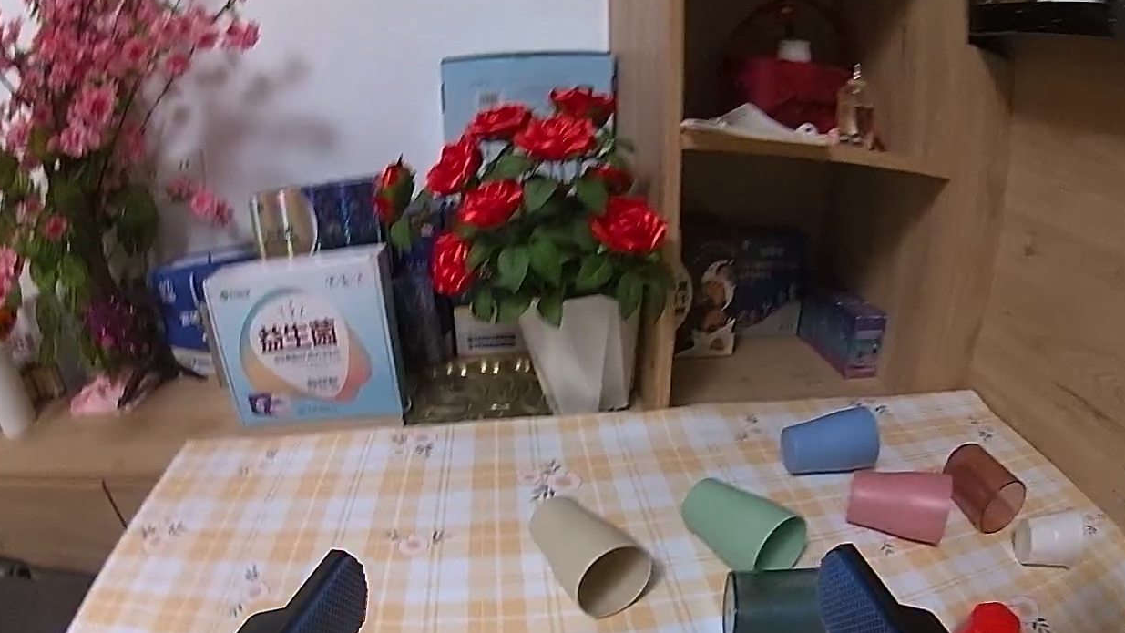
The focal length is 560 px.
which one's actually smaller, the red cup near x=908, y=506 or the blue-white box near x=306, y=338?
red cup
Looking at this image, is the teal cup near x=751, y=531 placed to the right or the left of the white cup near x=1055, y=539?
left
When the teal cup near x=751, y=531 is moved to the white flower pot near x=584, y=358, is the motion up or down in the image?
up
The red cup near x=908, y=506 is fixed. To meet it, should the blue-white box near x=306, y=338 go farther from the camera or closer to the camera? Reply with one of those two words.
closer
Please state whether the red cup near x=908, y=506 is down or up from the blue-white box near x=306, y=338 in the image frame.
down
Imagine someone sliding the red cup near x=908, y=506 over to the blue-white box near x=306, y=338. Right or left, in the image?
left
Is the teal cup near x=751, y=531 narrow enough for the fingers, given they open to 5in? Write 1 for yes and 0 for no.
1
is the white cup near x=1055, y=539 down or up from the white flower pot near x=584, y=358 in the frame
down
